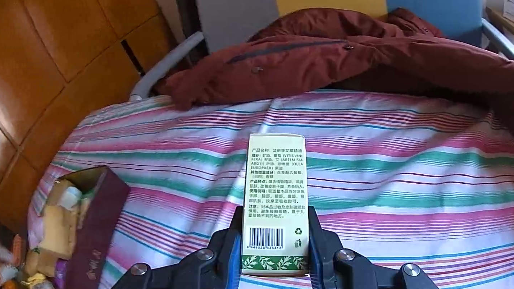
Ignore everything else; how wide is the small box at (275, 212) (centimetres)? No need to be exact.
I'd estimate 3 centimetres.
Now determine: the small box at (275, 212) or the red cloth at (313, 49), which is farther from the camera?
The red cloth is more distant.
